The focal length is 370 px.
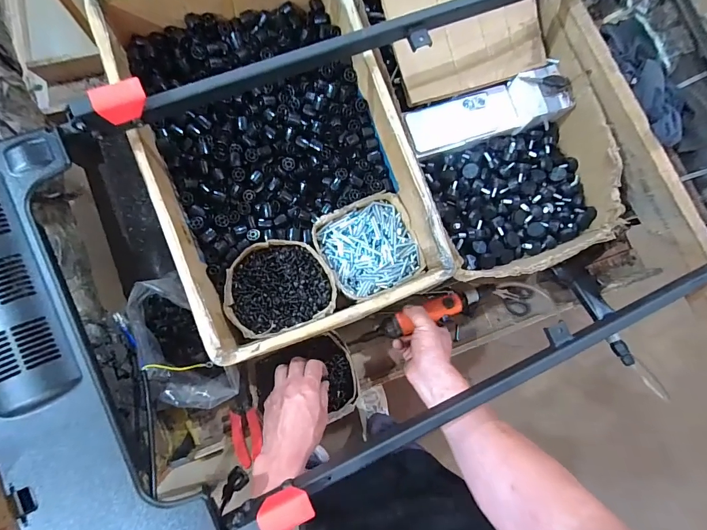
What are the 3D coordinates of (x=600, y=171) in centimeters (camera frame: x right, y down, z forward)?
(43.0, -16.2, 63.8)

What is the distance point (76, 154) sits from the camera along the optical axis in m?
0.66

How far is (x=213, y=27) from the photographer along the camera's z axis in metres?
0.56

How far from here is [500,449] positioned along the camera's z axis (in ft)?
1.41

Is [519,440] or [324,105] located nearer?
[519,440]

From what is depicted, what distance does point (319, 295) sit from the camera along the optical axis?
584 mm

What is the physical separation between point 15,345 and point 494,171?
70.5cm

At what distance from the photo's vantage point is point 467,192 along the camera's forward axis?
644 millimetres

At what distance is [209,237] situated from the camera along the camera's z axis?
0.56m

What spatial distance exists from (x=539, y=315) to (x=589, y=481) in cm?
99.3

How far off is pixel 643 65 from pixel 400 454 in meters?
1.01

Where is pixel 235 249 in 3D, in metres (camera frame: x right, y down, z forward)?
(-0.186, -0.024, 0.575)

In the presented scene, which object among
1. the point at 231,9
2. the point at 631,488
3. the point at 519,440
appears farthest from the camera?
the point at 631,488

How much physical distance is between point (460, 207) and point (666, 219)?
1.151 ft

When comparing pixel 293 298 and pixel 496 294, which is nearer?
pixel 293 298

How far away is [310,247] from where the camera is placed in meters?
0.58

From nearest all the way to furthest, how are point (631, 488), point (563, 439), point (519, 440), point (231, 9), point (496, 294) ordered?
point (519, 440) → point (231, 9) → point (496, 294) → point (631, 488) → point (563, 439)

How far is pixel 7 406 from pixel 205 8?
0.58m

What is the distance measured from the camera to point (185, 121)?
0.58m

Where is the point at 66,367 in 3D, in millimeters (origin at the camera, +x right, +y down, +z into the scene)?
(-299, 106, 381)

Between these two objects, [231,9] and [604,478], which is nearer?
[231,9]

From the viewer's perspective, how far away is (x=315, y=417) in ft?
1.65

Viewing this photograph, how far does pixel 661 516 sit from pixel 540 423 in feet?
1.34
